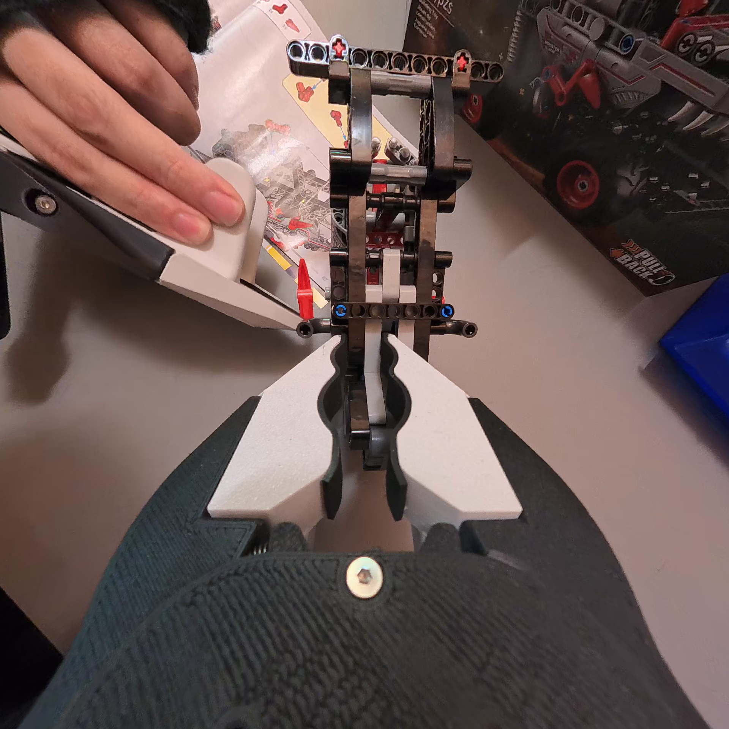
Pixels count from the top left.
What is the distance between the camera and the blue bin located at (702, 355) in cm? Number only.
19.2
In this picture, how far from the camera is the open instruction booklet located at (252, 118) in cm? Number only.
21.0
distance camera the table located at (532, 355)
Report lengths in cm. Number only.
22.3
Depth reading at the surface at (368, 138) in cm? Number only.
11.5
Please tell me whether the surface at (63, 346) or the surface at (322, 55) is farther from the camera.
surface at (63, 346)
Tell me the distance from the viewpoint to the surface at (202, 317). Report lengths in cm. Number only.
20.6
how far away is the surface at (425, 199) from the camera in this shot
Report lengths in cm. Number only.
13.6
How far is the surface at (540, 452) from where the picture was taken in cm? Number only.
21.7
